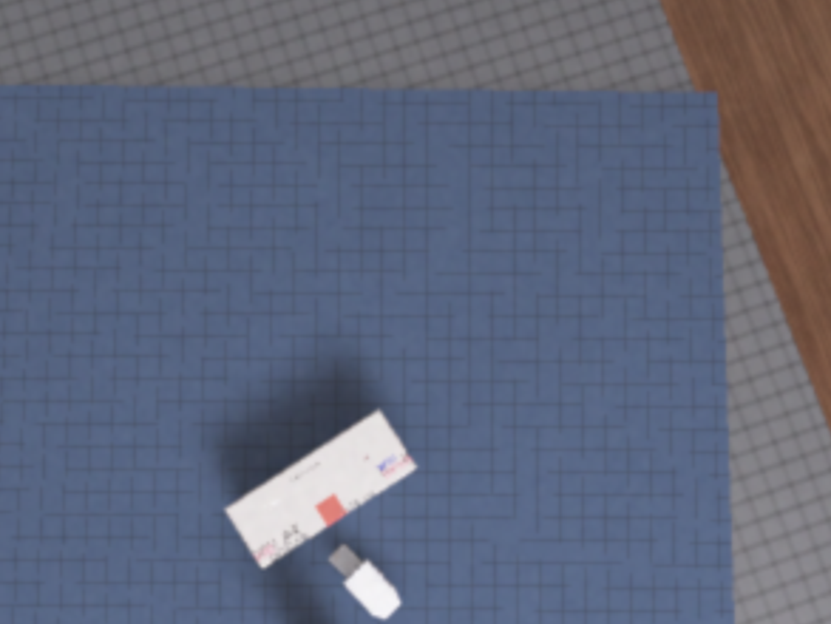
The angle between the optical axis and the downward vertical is 10 degrees.
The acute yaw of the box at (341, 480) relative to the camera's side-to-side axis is 33 degrees.
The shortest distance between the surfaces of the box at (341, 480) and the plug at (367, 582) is 0.6 inches.
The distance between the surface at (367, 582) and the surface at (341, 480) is 2.5 inches.
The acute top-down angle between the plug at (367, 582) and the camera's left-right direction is 46 degrees.
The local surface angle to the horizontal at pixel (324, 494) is 0 degrees.
